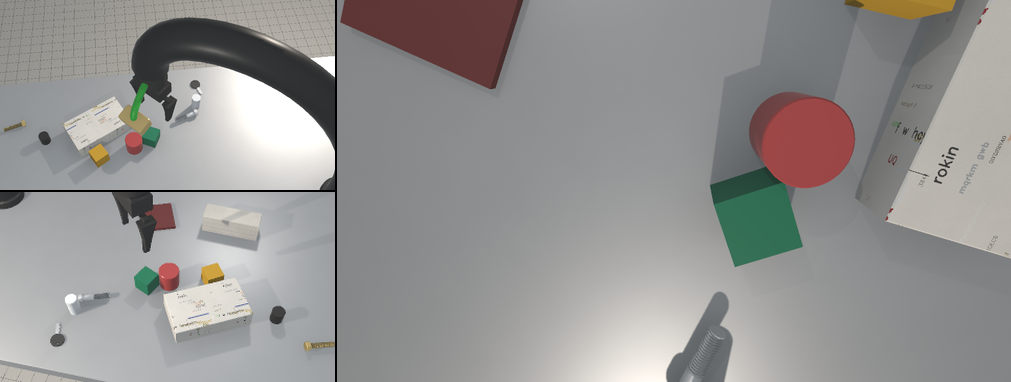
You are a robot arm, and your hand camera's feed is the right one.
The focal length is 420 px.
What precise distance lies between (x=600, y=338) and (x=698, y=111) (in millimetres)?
156

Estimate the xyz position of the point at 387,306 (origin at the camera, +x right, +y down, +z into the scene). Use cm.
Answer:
(-18.2, 7.3, 26.6)

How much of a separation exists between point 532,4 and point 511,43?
0.02 meters

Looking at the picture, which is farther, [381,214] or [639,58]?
[381,214]

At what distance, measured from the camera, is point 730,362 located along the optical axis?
0.888 ft

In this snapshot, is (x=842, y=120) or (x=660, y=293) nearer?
(x=842, y=120)

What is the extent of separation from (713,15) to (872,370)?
0.24m

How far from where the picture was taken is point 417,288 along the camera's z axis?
26.2 centimetres

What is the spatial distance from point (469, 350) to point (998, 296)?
1.091 ft

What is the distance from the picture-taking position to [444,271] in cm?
25.8

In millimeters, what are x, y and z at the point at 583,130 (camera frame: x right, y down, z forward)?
(-50, -33, 231)

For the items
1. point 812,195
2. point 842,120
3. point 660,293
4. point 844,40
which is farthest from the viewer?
point 660,293

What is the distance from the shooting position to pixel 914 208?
0.20 meters

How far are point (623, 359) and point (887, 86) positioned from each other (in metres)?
0.23

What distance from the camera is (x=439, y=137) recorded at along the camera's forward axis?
0.23m

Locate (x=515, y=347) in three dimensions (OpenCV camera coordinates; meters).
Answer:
(-0.103, 0.102, 0.272)

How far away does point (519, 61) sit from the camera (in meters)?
0.22

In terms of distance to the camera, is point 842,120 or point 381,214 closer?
point 842,120

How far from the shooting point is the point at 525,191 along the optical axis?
242mm

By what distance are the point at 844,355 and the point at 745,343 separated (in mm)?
64

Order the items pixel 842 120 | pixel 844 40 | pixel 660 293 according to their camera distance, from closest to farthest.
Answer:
1. pixel 842 120
2. pixel 844 40
3. pixel 660 293

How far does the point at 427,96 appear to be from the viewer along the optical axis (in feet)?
0.75

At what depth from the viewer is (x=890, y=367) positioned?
0.27 metres
